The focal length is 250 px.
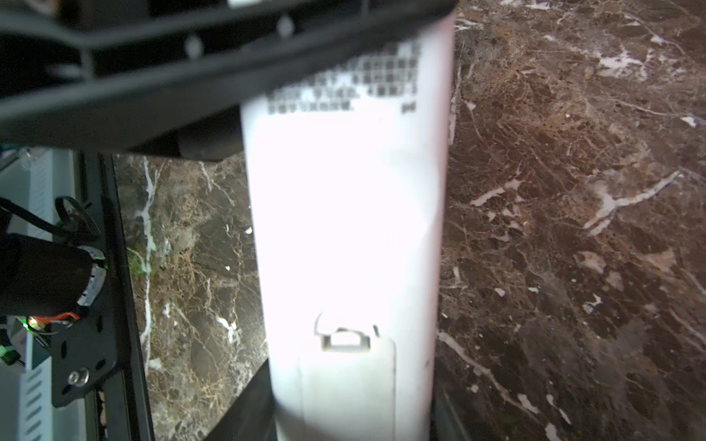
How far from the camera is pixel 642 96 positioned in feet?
0.614

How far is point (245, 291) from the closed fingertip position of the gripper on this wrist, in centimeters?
15.1

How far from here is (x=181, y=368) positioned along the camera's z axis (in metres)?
0.206

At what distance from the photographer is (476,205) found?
19.1 centimetres

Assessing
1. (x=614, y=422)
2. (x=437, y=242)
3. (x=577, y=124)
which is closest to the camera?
(x=437, y=242)

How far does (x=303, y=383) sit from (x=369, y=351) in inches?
0.77

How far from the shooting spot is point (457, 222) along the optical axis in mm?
190

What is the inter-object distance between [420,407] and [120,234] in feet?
1.145

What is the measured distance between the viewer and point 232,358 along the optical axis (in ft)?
0.650

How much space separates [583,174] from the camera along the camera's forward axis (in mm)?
180

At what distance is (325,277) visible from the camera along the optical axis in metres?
0.058

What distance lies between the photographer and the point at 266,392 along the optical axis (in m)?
0.073

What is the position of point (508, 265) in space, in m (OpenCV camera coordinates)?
(0.110, 0.024, 0.172)

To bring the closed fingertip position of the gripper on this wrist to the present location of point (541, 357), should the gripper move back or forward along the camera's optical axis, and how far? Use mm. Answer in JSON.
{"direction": "forward", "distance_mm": 57}

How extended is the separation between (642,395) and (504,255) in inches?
3.70

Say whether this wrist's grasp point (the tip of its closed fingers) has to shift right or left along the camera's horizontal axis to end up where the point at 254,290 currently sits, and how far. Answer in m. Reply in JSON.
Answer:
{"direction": "left", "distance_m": 0.082}

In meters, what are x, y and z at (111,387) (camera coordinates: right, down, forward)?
(-0.210, 0.131, 0.216)

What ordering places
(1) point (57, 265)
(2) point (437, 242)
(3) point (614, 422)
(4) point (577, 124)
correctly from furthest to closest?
(1) point (57, 265) → (4) point (577, 124) → (3) point (614, 422) → (2) point (437, 242)

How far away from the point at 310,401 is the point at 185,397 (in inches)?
7.76

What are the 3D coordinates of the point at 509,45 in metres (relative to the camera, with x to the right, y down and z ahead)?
(0.149, -0.161, 0.232)

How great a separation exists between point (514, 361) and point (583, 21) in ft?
0.919

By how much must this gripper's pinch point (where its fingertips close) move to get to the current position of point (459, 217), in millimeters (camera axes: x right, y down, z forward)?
(86, -58, 97)

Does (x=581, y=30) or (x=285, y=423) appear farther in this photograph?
(x=581, y=30)

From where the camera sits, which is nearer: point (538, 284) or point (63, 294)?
point (538, 284)

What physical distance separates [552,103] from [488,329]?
180mm

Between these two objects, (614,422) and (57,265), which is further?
(57,265)

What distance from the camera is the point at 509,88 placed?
21.7cm
